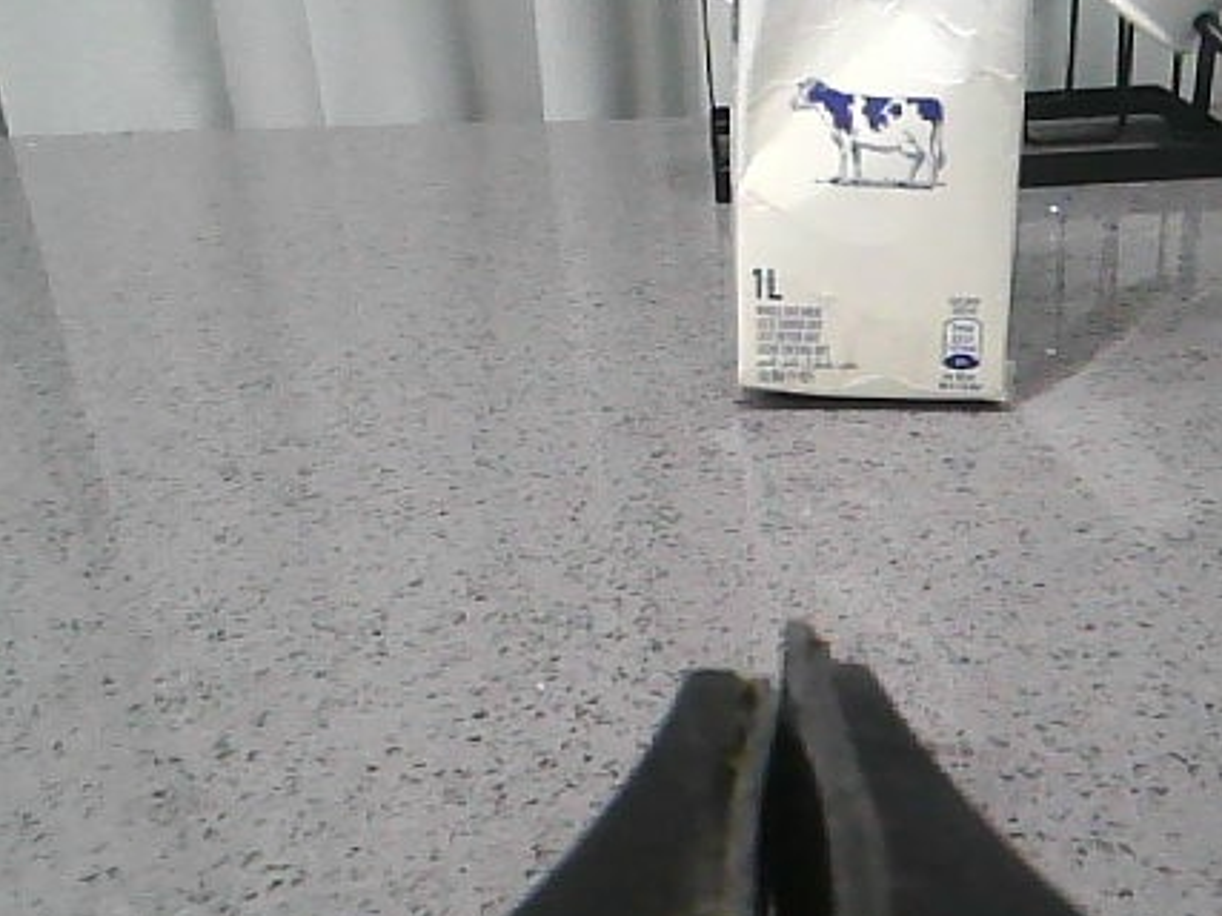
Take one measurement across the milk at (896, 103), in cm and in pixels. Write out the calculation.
True size ≈ 7.0 cm
Edge pixels: (737, 100), (1020, 106)
Apparent size = √((1020 - 737)² + (106 - 100)²) = 283 px
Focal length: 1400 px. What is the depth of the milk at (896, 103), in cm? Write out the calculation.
Distance from the camera = focal length · true size / apparent size = 1400 · 7.0 / 283 = 34.6 cm
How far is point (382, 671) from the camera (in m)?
0.277
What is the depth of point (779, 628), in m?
0.285
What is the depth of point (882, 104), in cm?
34.6
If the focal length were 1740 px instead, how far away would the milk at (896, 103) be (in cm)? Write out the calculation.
Distance from the camera = focal length · true size / apparent size = 1740 · 7.0 / 283 = 43.0 cm
